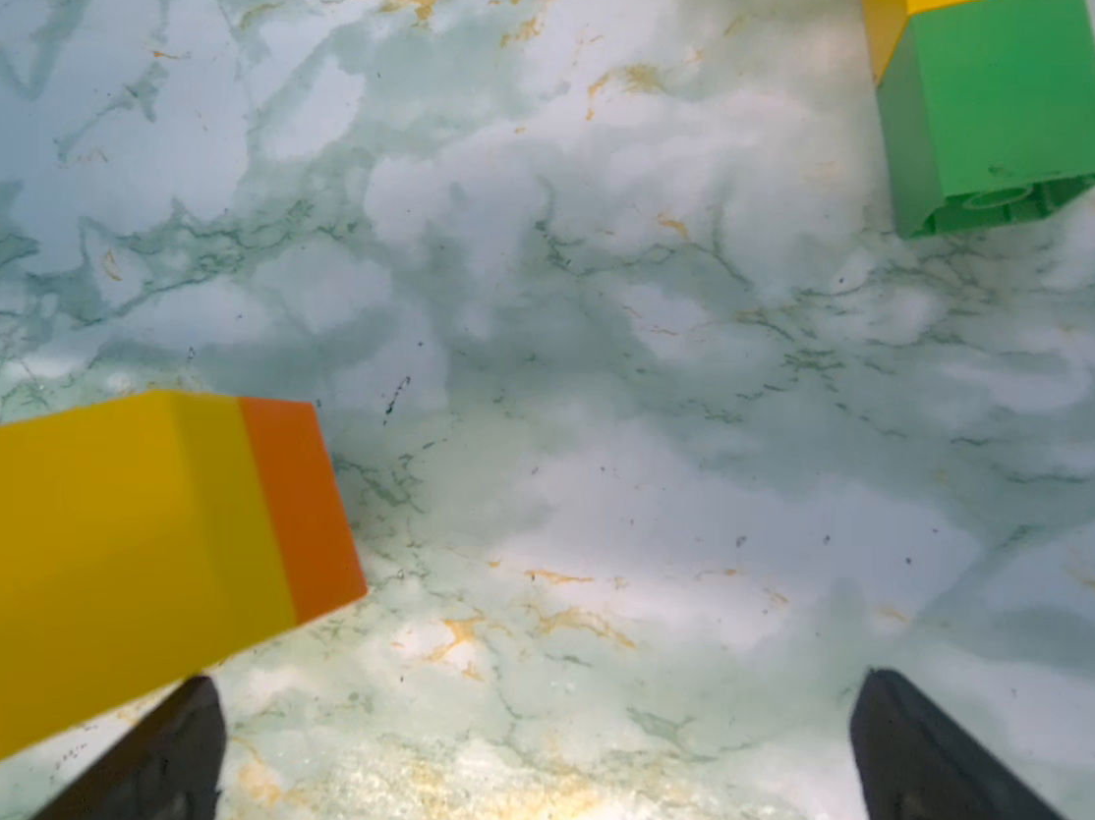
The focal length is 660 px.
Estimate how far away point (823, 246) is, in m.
0.169
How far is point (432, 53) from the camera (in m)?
0.207
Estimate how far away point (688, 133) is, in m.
0.183
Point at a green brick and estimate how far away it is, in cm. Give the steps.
Pixel: (992, 93)
Endpoints: (969, 3), (1016, 222)
Size in the image = sqrt((1016 - 969)^2 + (222 - 3)^2) = 224 px
Physical size: about 4.9 cm
Depth = focal length * physical size / size in the image = 660 * 4.9 / 224 = 14.4 cm
